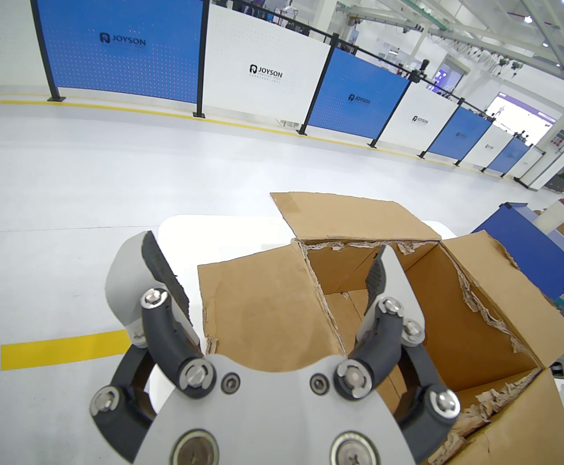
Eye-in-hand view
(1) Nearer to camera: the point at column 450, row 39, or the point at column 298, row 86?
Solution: point at column 298, row 86
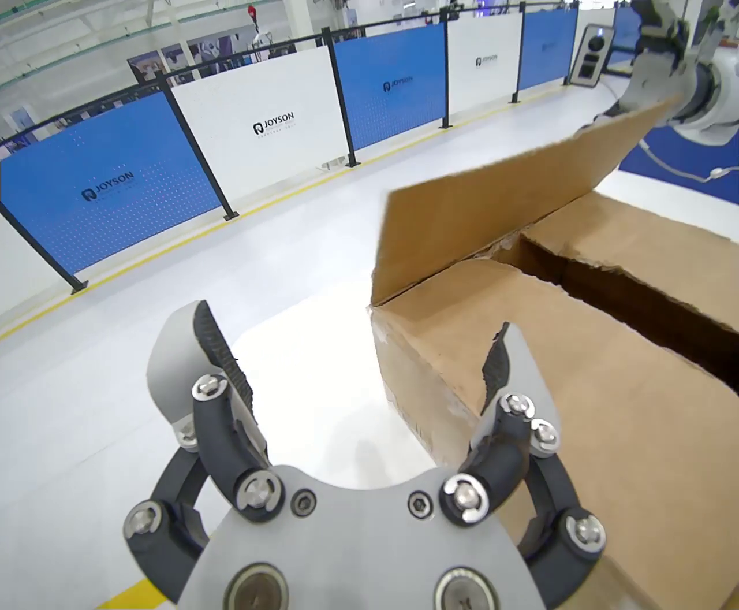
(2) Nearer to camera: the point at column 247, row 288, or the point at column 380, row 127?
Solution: point at column 247, row 288
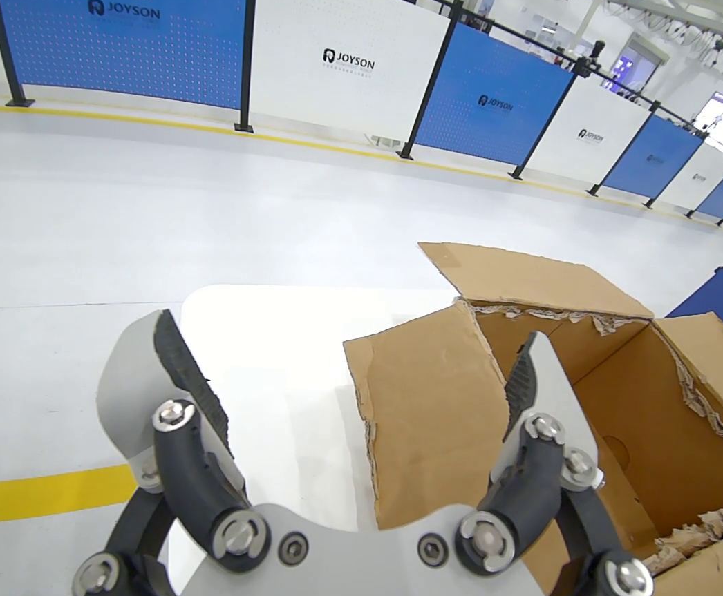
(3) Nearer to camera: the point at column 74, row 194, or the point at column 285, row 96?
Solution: point at column 74, row 194
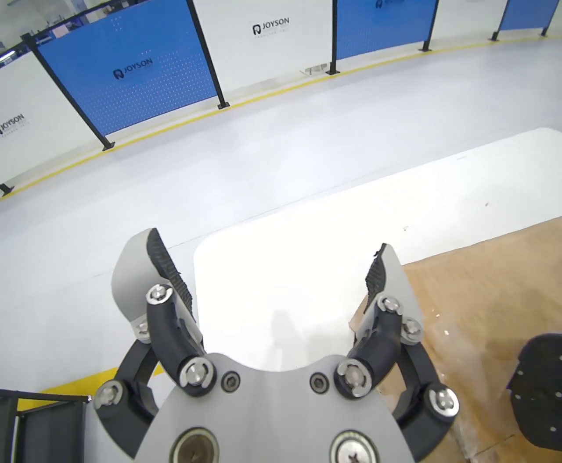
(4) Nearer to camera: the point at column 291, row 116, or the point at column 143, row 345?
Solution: point at column 143, row 345
